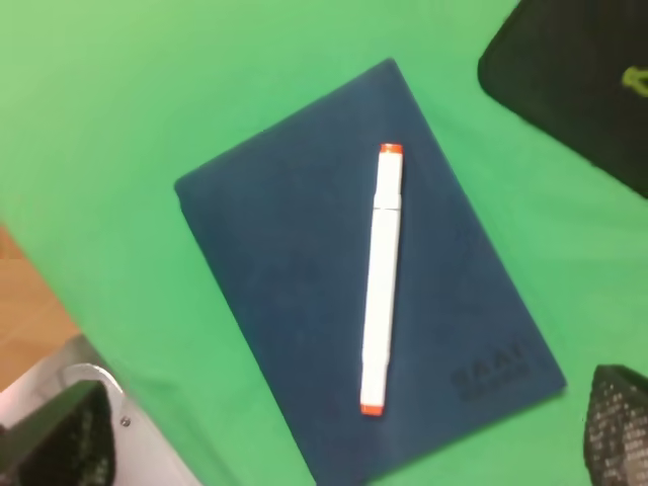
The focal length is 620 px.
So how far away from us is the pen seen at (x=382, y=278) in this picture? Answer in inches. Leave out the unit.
14.6

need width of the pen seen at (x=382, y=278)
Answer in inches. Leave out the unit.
0.6

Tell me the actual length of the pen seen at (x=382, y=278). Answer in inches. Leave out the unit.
6.4

